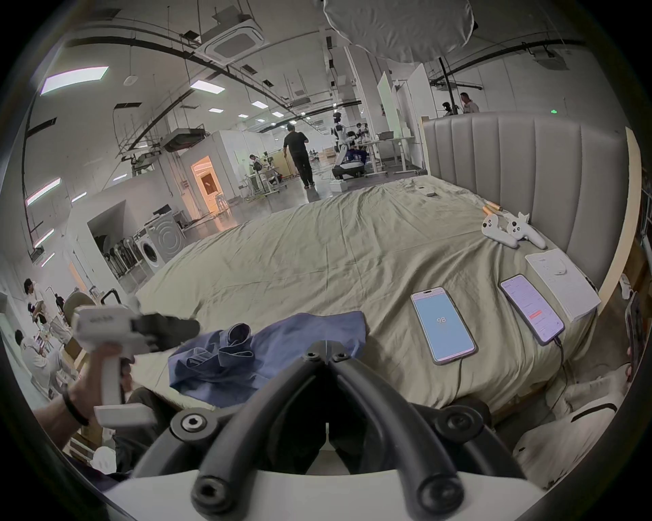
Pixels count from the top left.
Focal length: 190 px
Q1. Checking: how far is point (269, 145) from my camera right now in centimeters?
A1. 668.6 centimeters

Q2. depth from camera for point (197, 269)
In centimeters, please.
A2. 78.7 centimeters

Q3. Would you say point (352, 245) lies more than 70 centimeters from where the camera is? Reply YES or NO.
A3. NO

Q4. What's the range from the camera to point (379, 207) in centimeters?
A4. 78.0 centimeters

Q5. Compute the norm of the vector from point (424, 125) to point (379, 207). In centimeters, please.
A5. 66.7 centimeters

Q6. how far away is point (424, 125) from the camera in this shot
In centimeters, please.
A6. 84.6 centimeters

Q7. Depth estimate for point (211, 215), please. In centimeters, please.
A7. 595.9 centimeters

Q8. Not the pixel distance, the real one: how far is point (352, 245) from point (391, 130) in centimeters?
A8. 417.0 centimeters

